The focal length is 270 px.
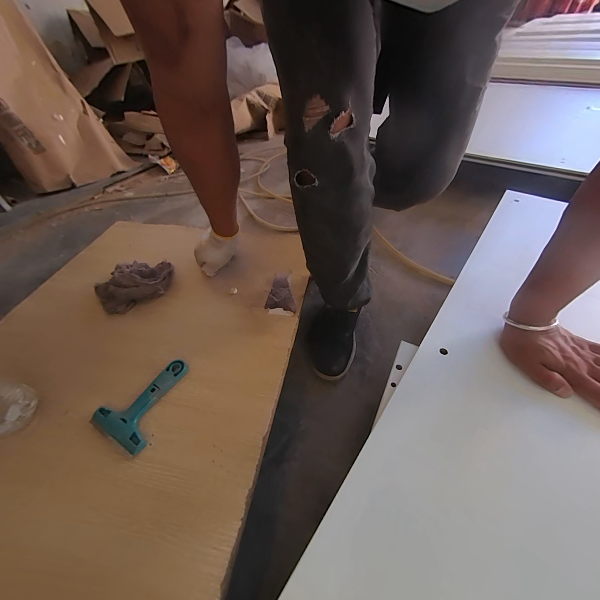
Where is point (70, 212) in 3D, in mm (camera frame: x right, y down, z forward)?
(-865, -332, 1022)

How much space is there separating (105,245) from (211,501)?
0.660 m

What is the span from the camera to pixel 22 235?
926 mm

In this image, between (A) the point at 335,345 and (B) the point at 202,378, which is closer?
(B) the point at 202,378

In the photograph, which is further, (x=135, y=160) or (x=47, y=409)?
(x=135, y=160)

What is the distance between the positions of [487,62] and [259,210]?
788 millimetres

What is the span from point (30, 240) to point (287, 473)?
1.116m

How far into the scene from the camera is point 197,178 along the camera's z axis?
16.77 inches

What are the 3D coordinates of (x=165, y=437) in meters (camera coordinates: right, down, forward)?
(-0.193, 0.197, 0.389)

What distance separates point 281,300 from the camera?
0.561 metres

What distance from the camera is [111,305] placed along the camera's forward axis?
542mm

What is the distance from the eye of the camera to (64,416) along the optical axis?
0.423 metres

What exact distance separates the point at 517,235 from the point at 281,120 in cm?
131.9

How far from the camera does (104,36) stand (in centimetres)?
122.5

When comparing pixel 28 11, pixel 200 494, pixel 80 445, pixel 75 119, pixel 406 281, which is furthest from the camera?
pixel 28 11

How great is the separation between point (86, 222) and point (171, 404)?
0.945 m

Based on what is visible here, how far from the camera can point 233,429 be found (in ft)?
1.304

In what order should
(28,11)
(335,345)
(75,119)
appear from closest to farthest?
(335,345), (75,119), (28,11)

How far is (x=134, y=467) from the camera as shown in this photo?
370 millimetres

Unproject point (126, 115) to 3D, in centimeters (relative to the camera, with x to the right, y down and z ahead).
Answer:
(-82.9, -88.3, 129.7)

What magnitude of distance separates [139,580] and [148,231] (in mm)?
708

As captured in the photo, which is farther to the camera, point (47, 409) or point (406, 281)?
point (406, 281)

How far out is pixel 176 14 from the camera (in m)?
0.225
